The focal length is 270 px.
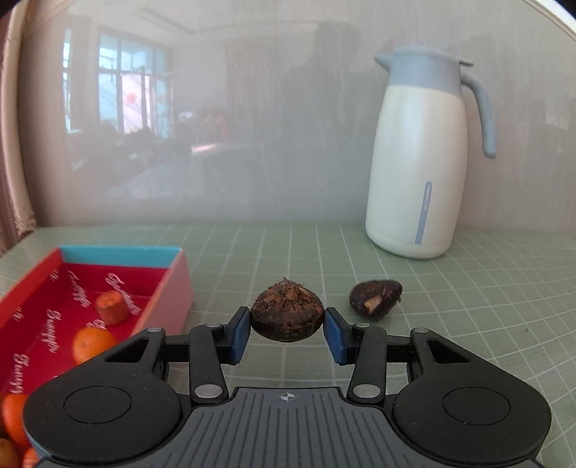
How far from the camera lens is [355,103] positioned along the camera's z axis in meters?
0.335

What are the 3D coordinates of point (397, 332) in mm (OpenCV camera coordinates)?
(91, 69, 202)

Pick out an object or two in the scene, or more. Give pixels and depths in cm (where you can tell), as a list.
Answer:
- orange carrot-like chunk [112, 307]: 19.0 cm
- red box [172, 284]: 18.4 cm
- rough brown water chestnut [287, 316]
- green gridded counter [468, 305]: 22.1 cm
- cream jug [414, 172]: 26.0 cm
- small mandarin [93, 343]: 13.9 cm

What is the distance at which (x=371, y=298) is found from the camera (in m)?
0.204

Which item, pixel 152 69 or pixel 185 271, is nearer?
pixel 185 271

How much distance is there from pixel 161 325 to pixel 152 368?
0.104 metres

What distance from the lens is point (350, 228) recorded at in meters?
0.379

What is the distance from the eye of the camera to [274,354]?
7.35 inches

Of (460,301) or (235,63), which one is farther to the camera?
(235,63)

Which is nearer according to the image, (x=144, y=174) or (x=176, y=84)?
(x=176, y=84)

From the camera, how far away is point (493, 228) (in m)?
0.387

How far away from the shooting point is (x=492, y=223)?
0.392m

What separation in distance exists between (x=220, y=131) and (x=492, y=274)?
42.4 cm

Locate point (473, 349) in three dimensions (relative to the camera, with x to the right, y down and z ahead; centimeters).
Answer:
(15.6, 8.3, 17.4)

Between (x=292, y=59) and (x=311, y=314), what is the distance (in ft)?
1.151

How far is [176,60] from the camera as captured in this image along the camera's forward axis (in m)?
0.312

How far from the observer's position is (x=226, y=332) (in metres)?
0.103

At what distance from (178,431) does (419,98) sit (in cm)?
32.0
